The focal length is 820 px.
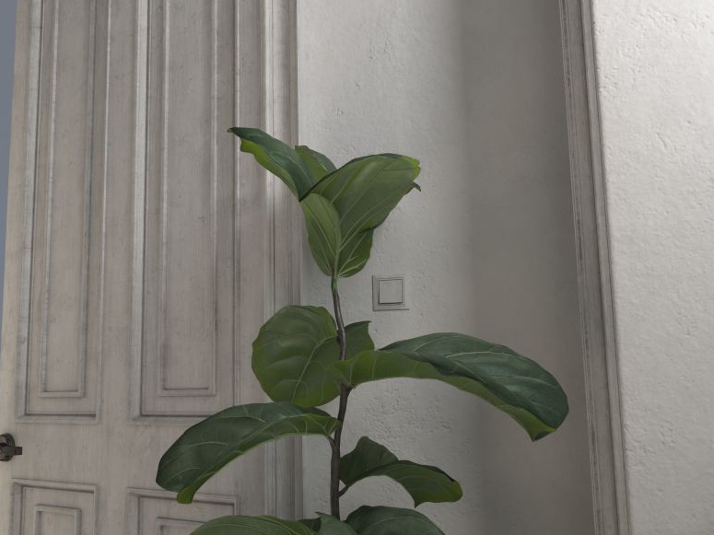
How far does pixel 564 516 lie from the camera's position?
5.51 feet

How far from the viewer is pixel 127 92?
2226 millimetres

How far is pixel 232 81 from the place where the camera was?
2026mm

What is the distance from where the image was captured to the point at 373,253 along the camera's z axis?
6.00 ft

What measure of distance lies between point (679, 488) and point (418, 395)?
1.97ft

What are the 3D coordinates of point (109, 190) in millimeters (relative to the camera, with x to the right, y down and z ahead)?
(-679, -212, 2227)

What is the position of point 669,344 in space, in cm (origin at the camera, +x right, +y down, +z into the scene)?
(51, 13, 134)

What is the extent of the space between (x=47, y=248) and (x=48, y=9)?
762 millimetres

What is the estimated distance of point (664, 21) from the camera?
141cm

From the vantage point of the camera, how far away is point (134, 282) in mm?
2133

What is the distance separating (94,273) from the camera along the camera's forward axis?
2.26 m

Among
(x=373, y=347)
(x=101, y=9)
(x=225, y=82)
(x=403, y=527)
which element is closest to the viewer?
(x=403, y=527)

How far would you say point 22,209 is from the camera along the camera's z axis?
2438 millimetres

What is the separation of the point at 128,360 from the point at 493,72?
3.79 feet

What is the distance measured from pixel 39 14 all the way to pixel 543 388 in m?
2.03

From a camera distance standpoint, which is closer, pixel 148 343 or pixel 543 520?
pixel 543 520

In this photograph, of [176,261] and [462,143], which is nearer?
[462,143]

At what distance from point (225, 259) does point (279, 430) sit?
726 mm

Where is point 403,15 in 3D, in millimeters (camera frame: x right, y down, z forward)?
(107, -587, 1888)

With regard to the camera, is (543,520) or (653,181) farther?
(543,520)

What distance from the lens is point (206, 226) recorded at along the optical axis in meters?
2.03

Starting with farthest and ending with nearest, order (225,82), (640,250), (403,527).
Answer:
1. (225,82)
2. (640,250)
3. (403,527)

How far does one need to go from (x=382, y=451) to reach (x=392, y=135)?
28.2 inches
